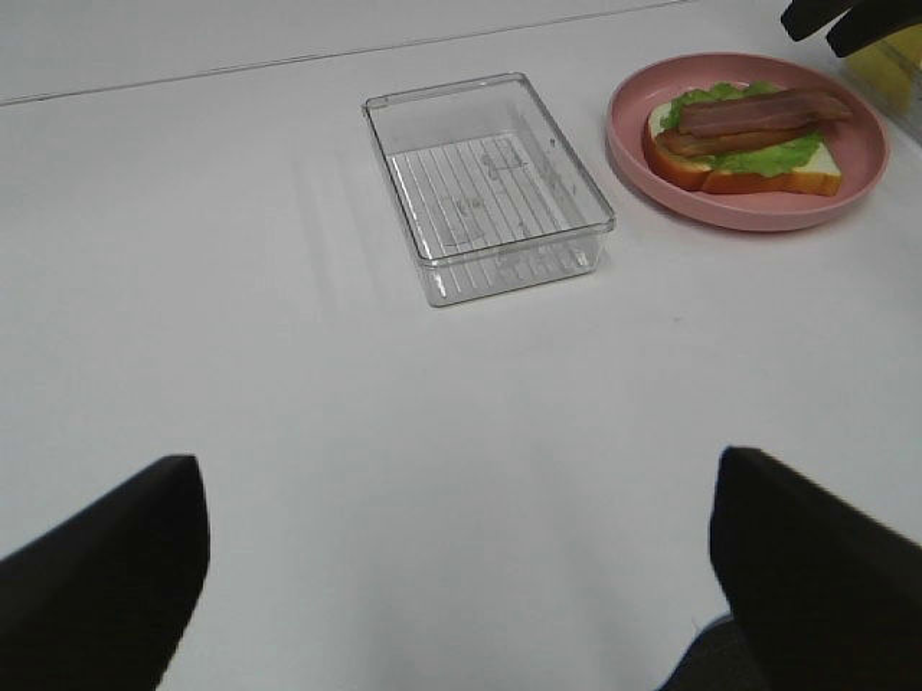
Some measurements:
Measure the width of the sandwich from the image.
approximately 131mm
